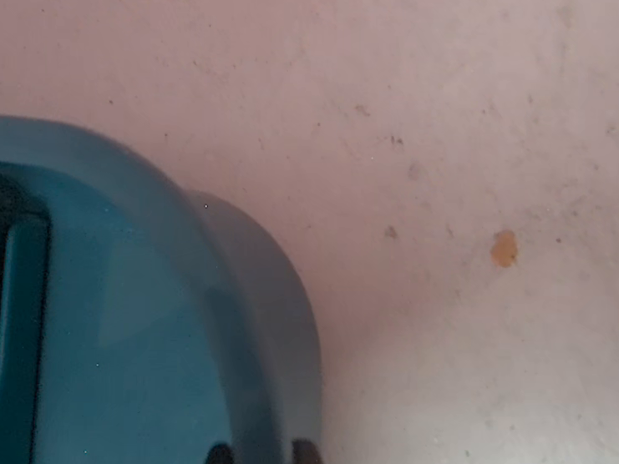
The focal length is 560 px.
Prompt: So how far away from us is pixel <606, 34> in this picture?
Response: Approx. 12.8 centimeters.

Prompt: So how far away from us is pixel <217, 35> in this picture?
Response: Approx. 15.7 centimeters.

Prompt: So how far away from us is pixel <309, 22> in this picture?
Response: Approx. 14.9 centimeters.

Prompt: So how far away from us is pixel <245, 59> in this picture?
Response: Approx. 15.5 centimeters.

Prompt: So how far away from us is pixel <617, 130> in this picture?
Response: Approx. 13.0 centimeters.

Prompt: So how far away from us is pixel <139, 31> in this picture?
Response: Approx. 16.5 centimeters.

